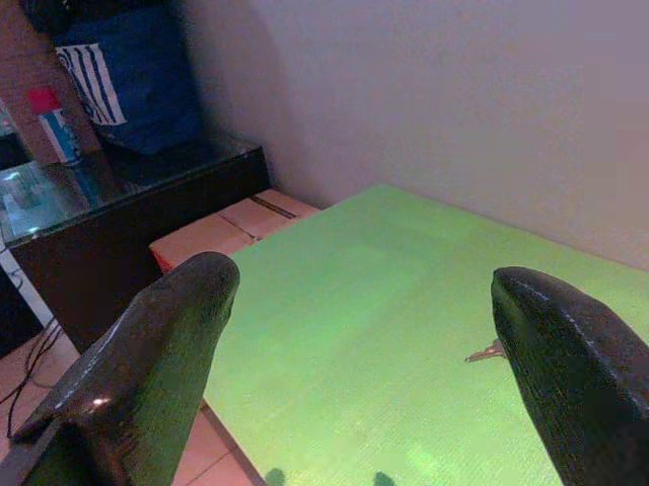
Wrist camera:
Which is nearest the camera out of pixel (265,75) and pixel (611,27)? Pixel (611,27)
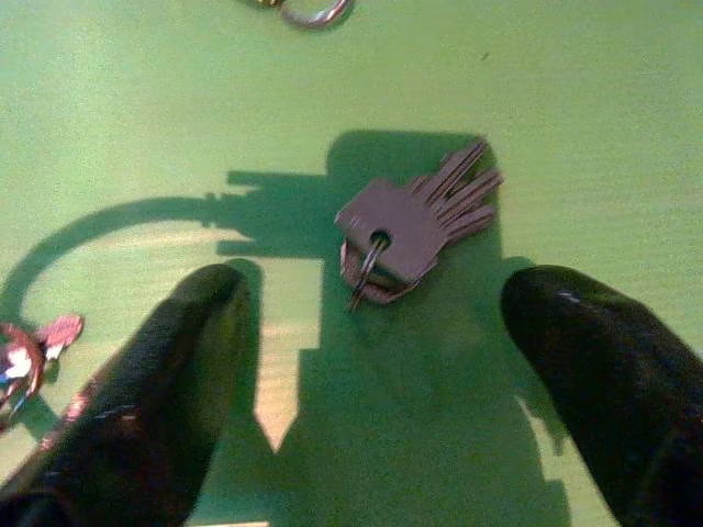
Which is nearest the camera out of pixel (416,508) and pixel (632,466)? Pixel (632,466)
